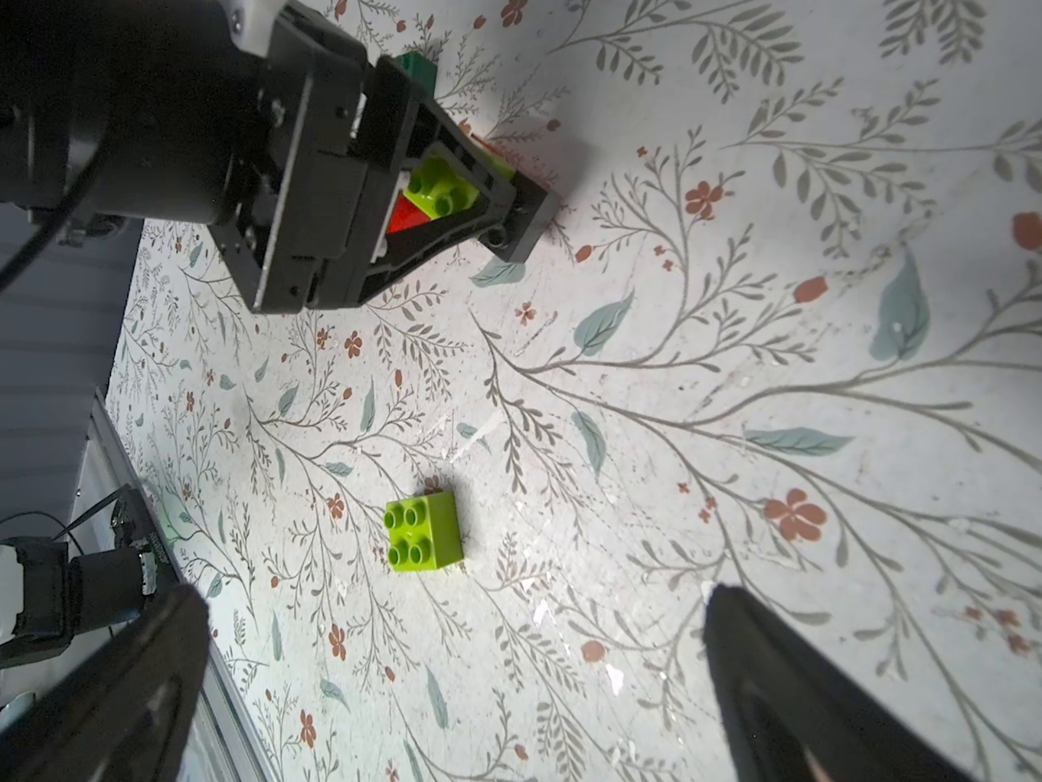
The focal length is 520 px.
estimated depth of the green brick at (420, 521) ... 0.250 m
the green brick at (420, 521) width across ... 0.036 m
